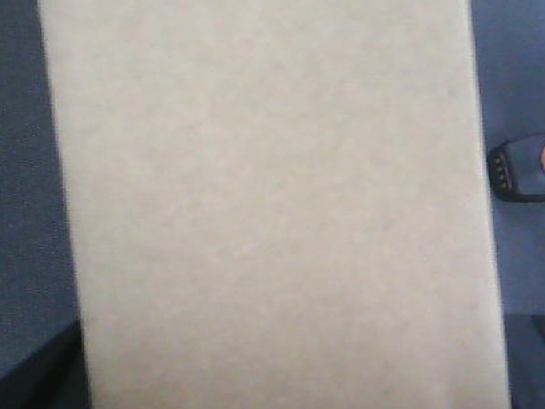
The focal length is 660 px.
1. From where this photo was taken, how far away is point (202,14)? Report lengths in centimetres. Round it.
8 centimetres
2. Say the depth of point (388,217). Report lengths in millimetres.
76 millimetres
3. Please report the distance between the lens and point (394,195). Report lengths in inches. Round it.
3 inches
